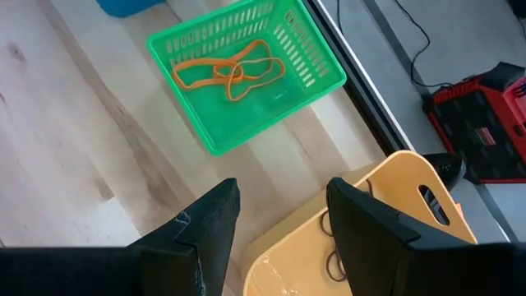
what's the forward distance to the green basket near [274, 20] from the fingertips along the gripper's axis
Looks like 22.2 cm.
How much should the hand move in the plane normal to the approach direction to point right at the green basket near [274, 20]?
You'd move 0.3 cm to the right and 8.0 cm up.
